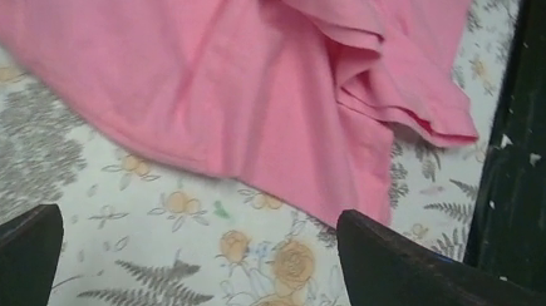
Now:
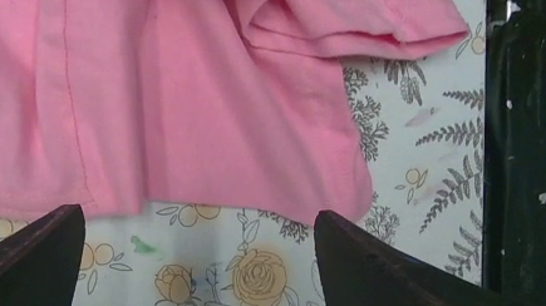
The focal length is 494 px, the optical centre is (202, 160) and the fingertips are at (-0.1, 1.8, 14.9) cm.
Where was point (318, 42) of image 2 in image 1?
[382, 110]
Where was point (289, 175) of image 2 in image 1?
[335, 196]
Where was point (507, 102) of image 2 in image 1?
[491, 202]
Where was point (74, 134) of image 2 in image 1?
[209, 114]
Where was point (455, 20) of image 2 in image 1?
[470, 128]
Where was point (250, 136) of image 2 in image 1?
[317, 159]
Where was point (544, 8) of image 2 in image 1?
[527, 148]
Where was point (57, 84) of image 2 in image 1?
[210, 78]
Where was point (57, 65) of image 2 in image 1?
[214, 66]
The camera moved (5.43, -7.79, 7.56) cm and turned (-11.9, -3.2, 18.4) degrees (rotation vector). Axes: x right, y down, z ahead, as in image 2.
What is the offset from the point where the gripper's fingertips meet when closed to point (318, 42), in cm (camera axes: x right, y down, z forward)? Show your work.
Same point in image 1: (382, 110)
Lens distortion: small
Without the rotation = (382, 110) rotated by (11.9, 3.2, -18.4) degrees = (381, -63)
Shift in y = -63 − 42 = -105 px
Pixels from centre = -63 − 160 = -223 px
Depth = (focal length × move down − pixels from centre × move ahead) ÷ shift = (494 × (-7.79) − (-223) × 7.56) ÷ (-105) = (-3848.26 − (-1685.88)) ÷ (-105) = -2162.38 ÷ (-105) = 20.6 cm
Right of the camera = (x − centre x) × depth ÷ focal length = (318 − 202) × 20.6 ÷ 494 = 4.8 cm
Down from the camera = (y − centre y) × depth ÷ focal length = (42 − 160) × 20.6 ÷ 494 = -4.9 cm
Offset = (right, down, depth) − fingertips = (4.8, -4.9, 20.6) − (-0.1, 1.8, 14.9) = (4.9, -6.7, 5.7) cm
Between the fingers? no
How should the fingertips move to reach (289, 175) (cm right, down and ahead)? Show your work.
Same point in image 1: (335, 196)
Lens distortion: small
Without the rotation = (335, 196) rotated by (11.9, 3.2, -18.4) degrees = (355, 44)
Shift in y = 44 − 175 = -131 px
Pixels from centre = 44 − 160 = -116 px
Depth = (focal length × move down − pixels from centre × move ahead) ÷ shift = (494 × (-7.79) − (-116) × 7.56) ÷ (-131) = (-3848.26 − (-876.96)) ÷ (-131) = -2971.3 ÷ (-131) = 22.7 cm
Right of the camera = (x − centre x) × depth ÷ focal length = (289 − 202) × 22.7 ÷ 494 = 4.0 cm
Down from the camera = (y − centre y) × depth ÷ focal length = (175 − 160) × 22.7 ÷ 494 = 0.7 cm
Offset = (right, down, depth) − fingertips = (4.0, 0.7, 22.7) − (-0.1, 1.8, 14.9) = (4.1, -1.1, 7.8) cm
Between the fingers? no
